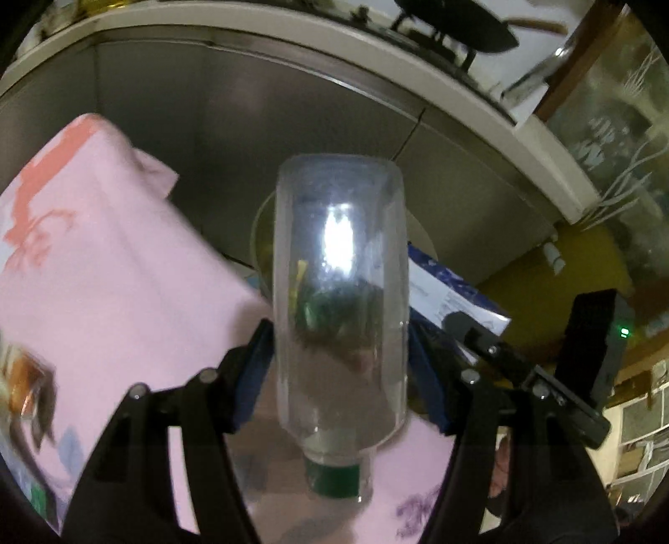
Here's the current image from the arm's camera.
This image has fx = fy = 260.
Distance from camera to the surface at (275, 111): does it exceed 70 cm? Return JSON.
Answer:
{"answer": false}
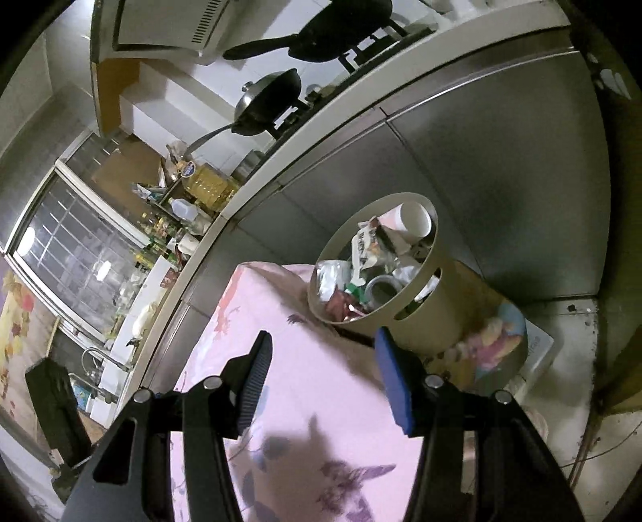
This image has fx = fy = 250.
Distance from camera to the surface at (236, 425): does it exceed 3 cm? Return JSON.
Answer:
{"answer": true}
